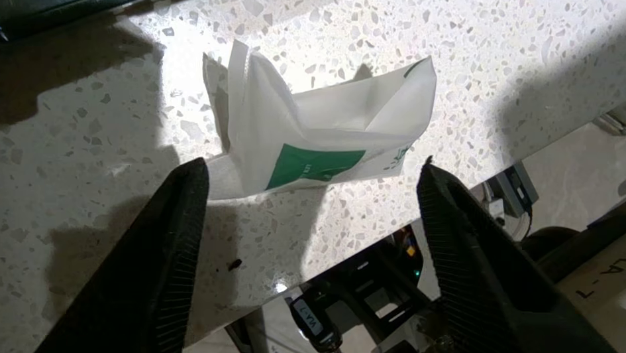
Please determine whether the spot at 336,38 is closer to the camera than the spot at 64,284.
no
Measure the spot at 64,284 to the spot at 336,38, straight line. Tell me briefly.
Around 14.0 centimeters, point to point.
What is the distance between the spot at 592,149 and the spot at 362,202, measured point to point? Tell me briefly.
Close to 153.6 centimeters.
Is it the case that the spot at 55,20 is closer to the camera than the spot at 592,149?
yes
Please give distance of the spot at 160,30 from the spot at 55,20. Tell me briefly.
3.3 centimeters or so.
